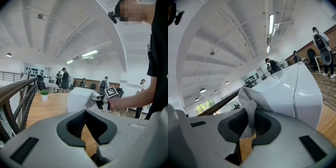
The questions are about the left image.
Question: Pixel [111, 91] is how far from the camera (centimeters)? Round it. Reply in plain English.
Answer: The depth of pixel [111, 91] is 29 cm.

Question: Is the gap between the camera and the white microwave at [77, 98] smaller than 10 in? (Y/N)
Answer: N

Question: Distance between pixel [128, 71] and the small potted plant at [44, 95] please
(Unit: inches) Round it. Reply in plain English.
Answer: The small potted plant at [44, 95] lies at a distance from pixel [128, 71] of about 149 in.

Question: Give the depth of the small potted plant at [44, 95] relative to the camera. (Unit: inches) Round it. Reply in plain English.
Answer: The range from the camera to the small potted plant at [44, 95] is 24 in.

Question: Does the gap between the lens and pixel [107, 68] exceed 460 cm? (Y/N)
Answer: N

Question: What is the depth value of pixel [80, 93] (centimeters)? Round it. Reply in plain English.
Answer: Seen from the camera, pixel [80, 93] lies at a depth of 42 cm.

